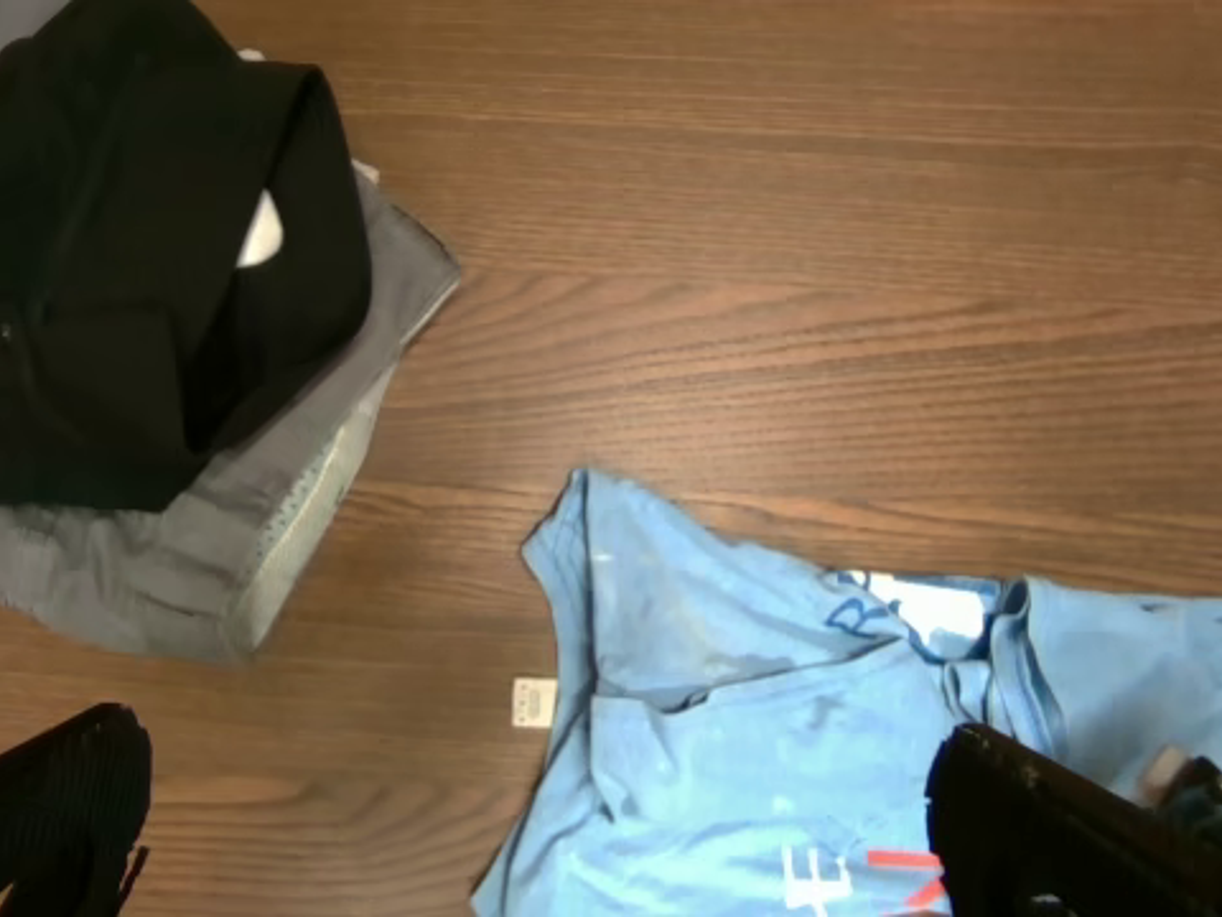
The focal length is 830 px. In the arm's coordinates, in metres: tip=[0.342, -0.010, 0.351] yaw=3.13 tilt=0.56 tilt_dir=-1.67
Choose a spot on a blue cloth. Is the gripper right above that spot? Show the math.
Blue cloth: pixel (765, 704)
Going straight down, the gripper lands at: (505, 589)
Offset right in the picture ≈ 0.134 m
Offset up in the picture ≈ -0.056 m
Picture right, in the arm's axes = (cos(yaw), sin(yaw)) = (cos(3.13), sin(3.13)) = (-1.000, 0.012)
Picture up, in the arm's axes = (-sin(yaw), cos(yaw)) = (-0.012, -1.000)
Move = offset right × picture right + offset up × picture up = 0.134 × (-1.000, 0.012) + (-0.056) × (-0.012, -1.000) = (-0.133, 0.058) m
Goal = tip + move = (0.342, -0.010) + (-0.133, 0.058) = (0.209, 0.048) m
Length of the move = √((-0.133)² + 0.058²) = 0.145 m
Lined up (within 0.02 m)? 0.145 ≥ 0.02, so no
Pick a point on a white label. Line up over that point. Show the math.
White label: pixel (533, 689)
Going straight down, the gripper lands at: (505, 589)
Offset right in the picture ≈ 0.016 m
Offset up in the picture ≈ -0.054 m
Picture right, in the arm's axes = (cos(yaw), sin(yaw)) = (cos(3.13), sin(3.13)) = (-1.000, 0.012)
Picture up, in the arm's axes = (-sin(yaw), cos(yaw)) = (-0.012, -1.000)
Move = offset right × picture right + offset up × picture up = 0.016 × (-1.000, 0.012) + (-0.054) × (-0.012, -1.000) = (-0.015, 0.054) m
Goal = tip + move = (0.342, -0.010) + (-0.015, 0.054) = (0.327, 0.044) m
Length of the move = √((-0.015)² + 0.054²) = 0.056 m
Lined up to begin with (within 0.02 m)? 0.056 ≥ 0.02, so no
